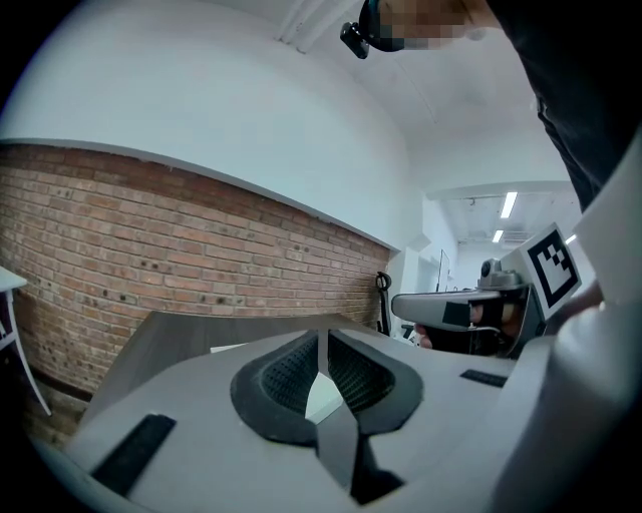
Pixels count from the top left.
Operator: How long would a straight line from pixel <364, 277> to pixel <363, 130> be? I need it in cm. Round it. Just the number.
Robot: 137
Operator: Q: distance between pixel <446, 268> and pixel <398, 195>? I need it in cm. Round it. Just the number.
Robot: 224
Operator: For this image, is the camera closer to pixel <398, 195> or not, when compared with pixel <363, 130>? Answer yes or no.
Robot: no
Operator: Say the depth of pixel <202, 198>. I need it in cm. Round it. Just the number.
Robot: 60
